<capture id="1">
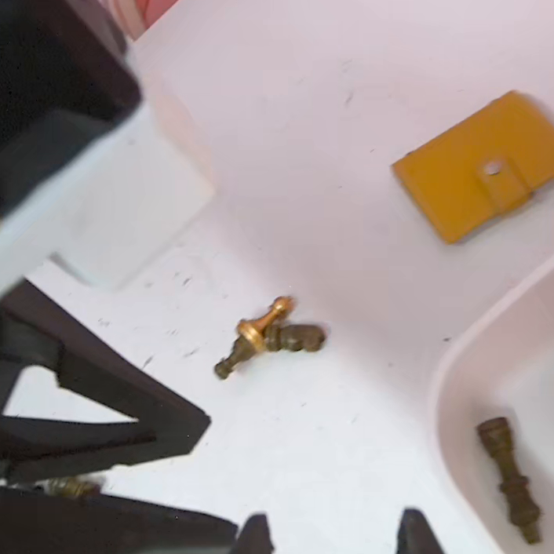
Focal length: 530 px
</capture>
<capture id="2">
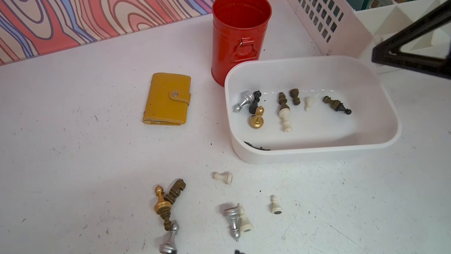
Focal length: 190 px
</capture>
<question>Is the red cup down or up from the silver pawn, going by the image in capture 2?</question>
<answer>up</answer>
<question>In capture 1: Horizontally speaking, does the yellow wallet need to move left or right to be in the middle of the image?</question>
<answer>left</answer>
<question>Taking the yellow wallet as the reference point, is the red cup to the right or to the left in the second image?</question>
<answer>right</answer>
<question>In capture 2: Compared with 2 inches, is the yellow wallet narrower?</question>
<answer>No.</answer>
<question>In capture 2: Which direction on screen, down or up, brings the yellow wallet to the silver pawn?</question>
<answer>down</answer>
